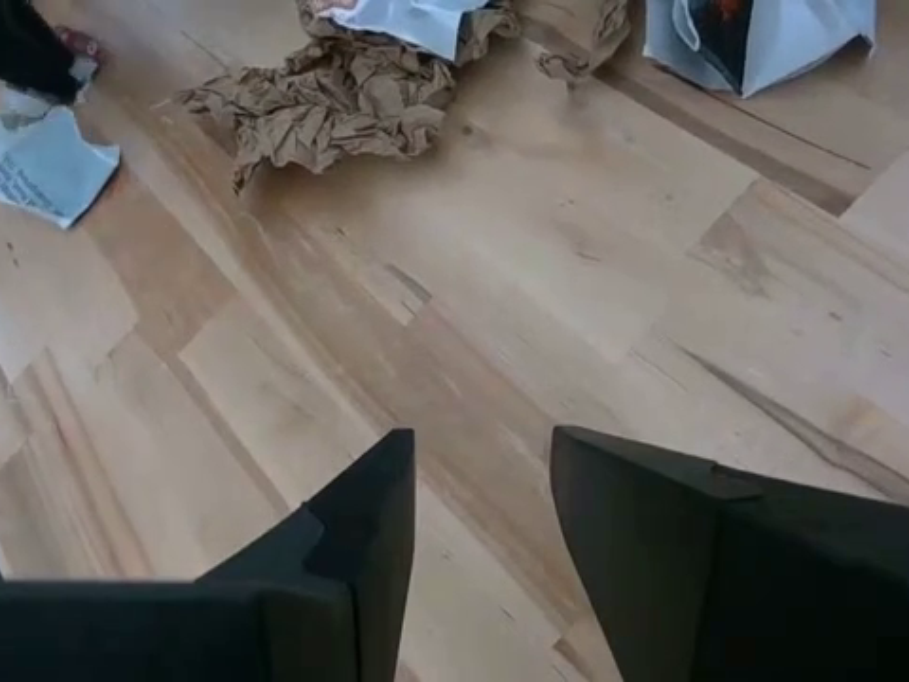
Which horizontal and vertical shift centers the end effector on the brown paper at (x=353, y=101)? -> Left by 45 millimetres; up by 62 millimetres
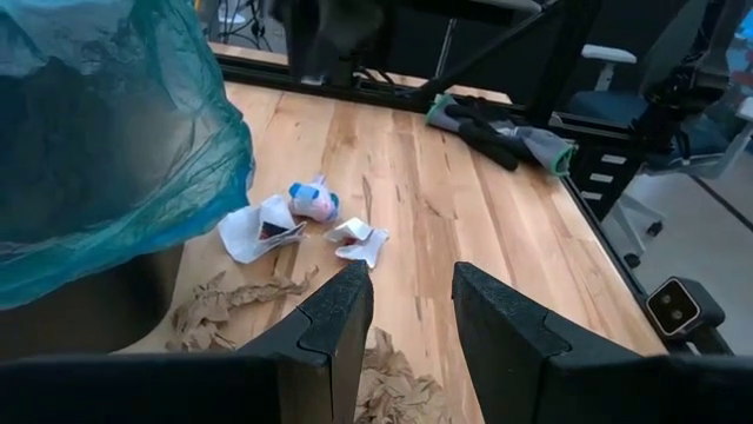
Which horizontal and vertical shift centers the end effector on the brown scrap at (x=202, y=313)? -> Left by 128 millimetres; down by 92 millimetres
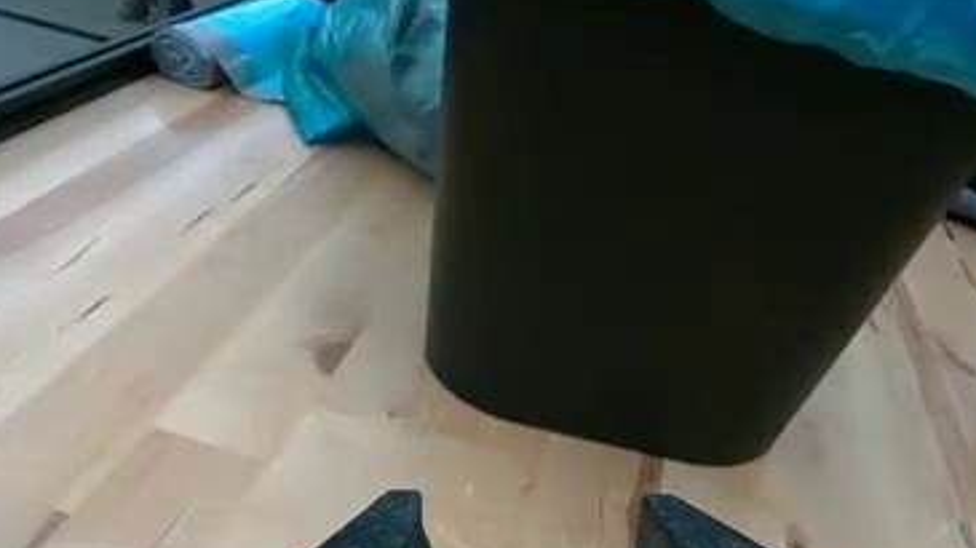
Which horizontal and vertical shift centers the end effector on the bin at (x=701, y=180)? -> Right by 61 millimetres; up by 25 millimetres
